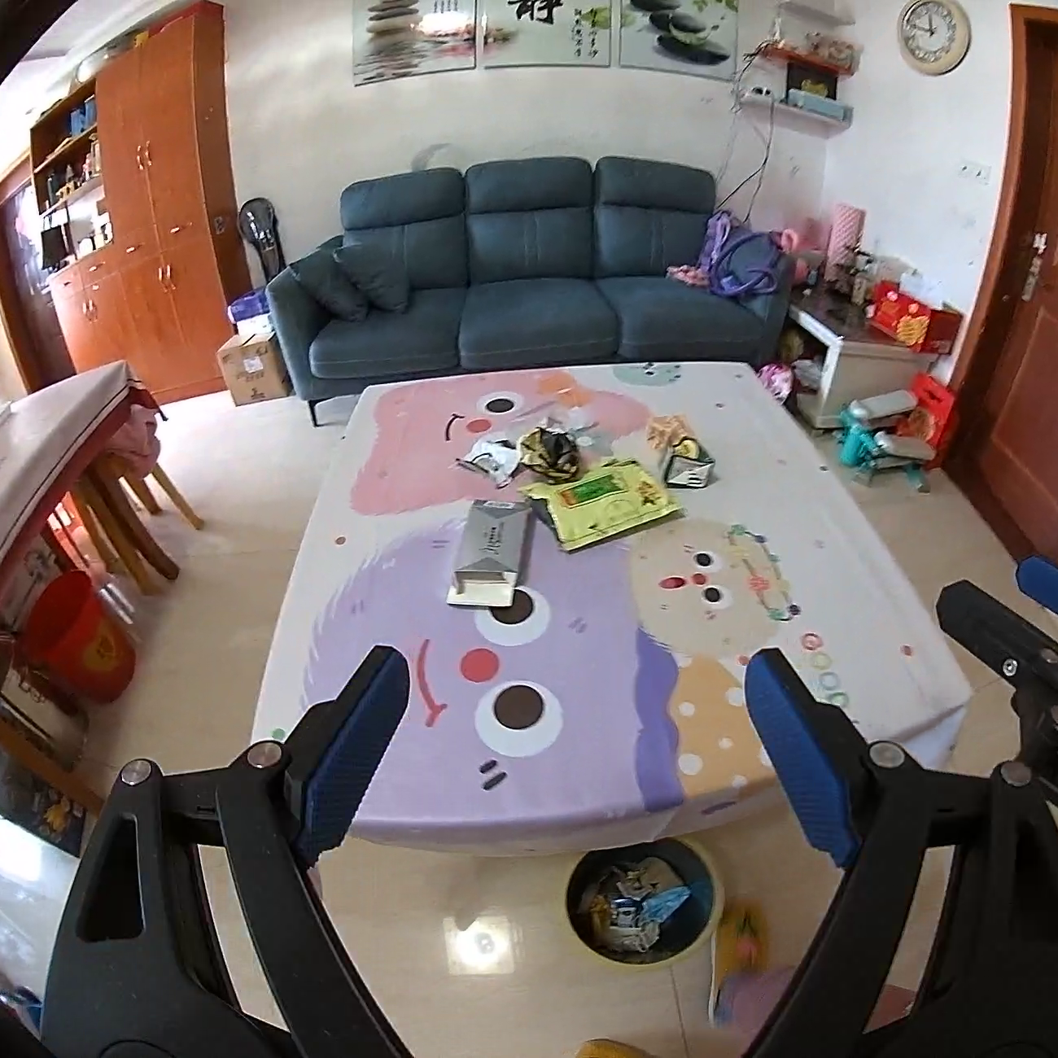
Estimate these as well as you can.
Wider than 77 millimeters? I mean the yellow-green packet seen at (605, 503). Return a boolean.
True

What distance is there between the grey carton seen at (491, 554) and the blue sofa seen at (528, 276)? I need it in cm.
approx 218.1 centimeters

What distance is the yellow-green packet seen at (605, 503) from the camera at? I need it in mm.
I'd estimate 542 millimeters.

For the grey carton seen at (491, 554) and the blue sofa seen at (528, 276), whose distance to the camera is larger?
The farther one is the blue sofa.

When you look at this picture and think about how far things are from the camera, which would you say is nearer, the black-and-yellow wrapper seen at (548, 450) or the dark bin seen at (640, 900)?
the black-and-yellow wrapper

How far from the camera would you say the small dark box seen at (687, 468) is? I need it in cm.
58.9 centimeters, roughly.

